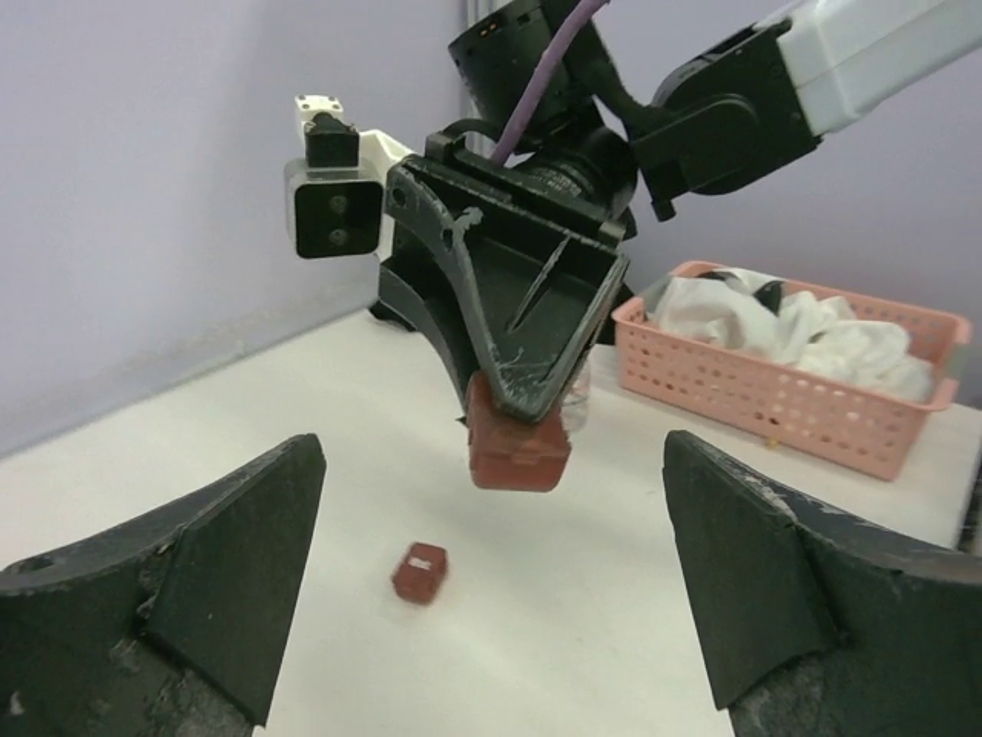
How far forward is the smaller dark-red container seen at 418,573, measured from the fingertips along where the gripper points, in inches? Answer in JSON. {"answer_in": 2.8}
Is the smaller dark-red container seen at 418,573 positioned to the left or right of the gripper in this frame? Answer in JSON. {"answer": "left"}
